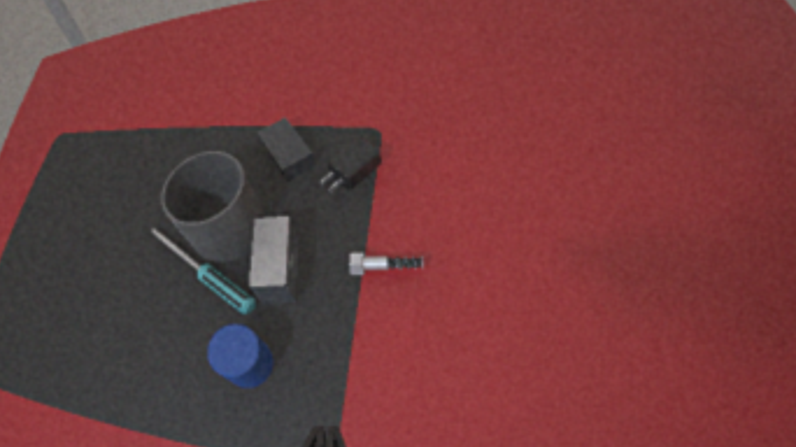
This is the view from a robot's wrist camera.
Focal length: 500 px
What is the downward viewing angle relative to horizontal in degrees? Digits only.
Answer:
59
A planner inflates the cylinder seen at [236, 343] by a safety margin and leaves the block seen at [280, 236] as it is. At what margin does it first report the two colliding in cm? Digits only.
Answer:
3.4
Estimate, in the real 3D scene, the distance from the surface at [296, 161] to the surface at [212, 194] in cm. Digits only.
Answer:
9.4
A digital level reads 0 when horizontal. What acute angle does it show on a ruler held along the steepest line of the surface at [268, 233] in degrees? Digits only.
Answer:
0
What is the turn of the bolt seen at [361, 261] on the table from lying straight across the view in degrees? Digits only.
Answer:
0
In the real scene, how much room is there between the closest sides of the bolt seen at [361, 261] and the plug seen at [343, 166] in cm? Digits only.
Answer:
7.0
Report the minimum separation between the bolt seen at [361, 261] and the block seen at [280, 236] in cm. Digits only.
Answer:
5.0
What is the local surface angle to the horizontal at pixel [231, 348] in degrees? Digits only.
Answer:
0
